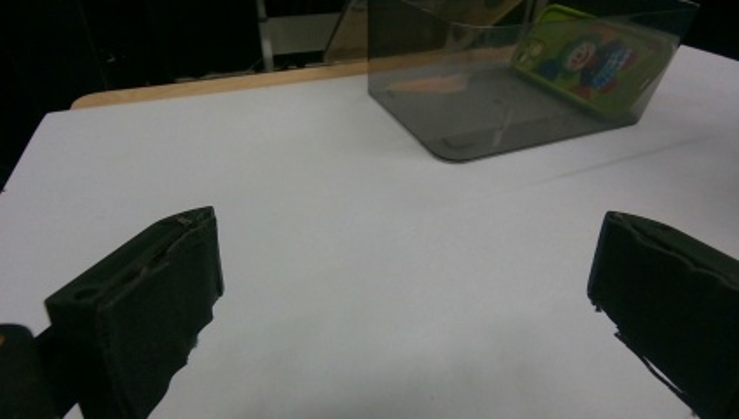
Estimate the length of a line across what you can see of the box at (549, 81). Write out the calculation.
Physical span ~ 25.4 cm
Endpoints: (368, 81), (657, 81)
Span in the image = 657 - 368 = 289 px
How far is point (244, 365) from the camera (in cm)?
16.4
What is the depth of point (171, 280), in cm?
6.7
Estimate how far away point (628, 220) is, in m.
0.078
